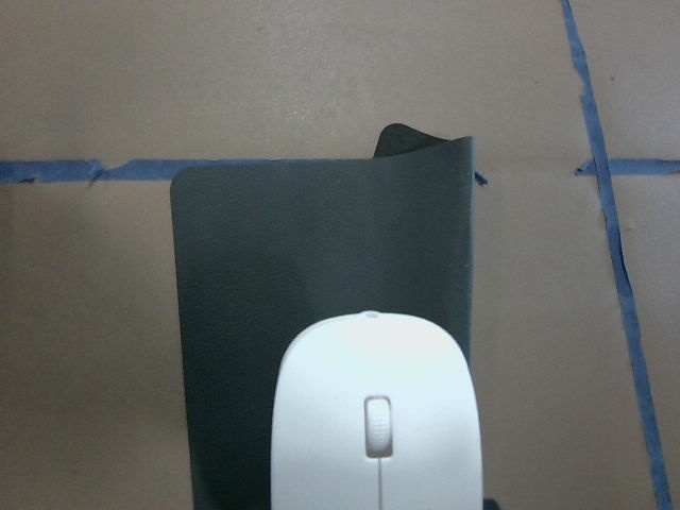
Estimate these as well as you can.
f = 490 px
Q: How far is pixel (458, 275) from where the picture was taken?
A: 23.4 centimetres
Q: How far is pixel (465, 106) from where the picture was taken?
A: 27.4 centimetres
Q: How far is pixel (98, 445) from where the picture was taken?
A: 19.7 centimetres
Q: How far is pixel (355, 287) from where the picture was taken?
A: 23.0 centimetres
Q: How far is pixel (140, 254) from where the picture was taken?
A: 21.6 centimetres
